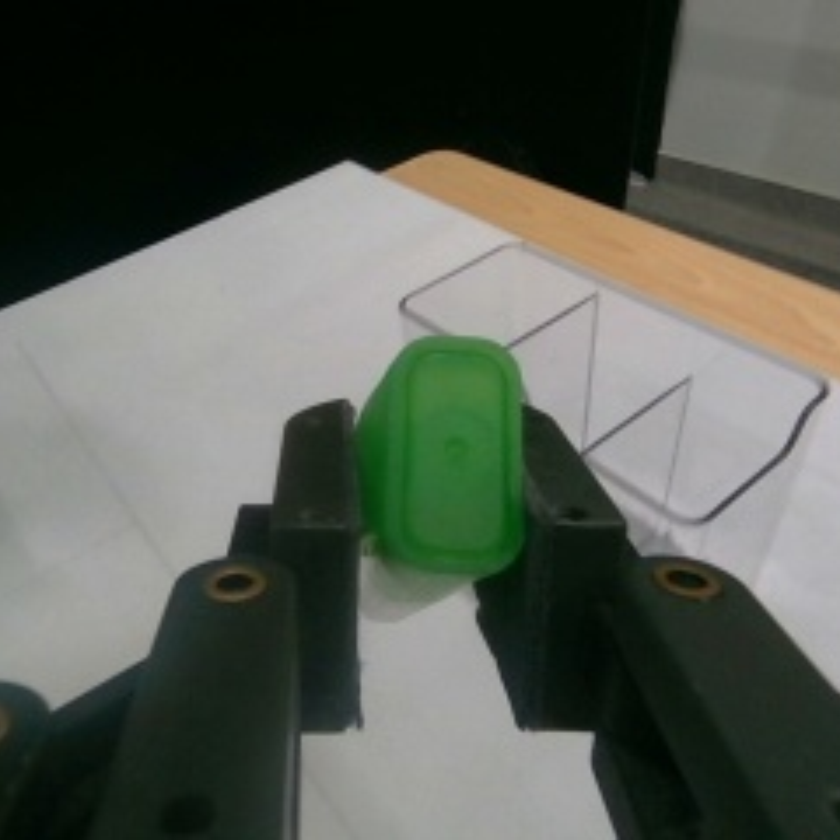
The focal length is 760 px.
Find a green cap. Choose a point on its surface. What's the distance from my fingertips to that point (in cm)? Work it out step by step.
Where the fingertips would meet: at (405, 463), depth: about 11.2 cm
Green cap: at (442, 414), depth: about 8.7 cm
Forward = object depth - fingertip depth = 8.7 - 11.2 = -2.5 cm
Right of the fingertips: about 0.2 cm
Down from the fingertips: about -0.7 cm
Total distance = sqrt(forward^2 + right^2 + down^2) = sqrt((-2.5)^2 + 0.2^2 + (-0.7)^2) = 2.6 cm
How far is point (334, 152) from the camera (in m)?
1.119
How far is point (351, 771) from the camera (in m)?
0.252
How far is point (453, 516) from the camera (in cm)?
8.4
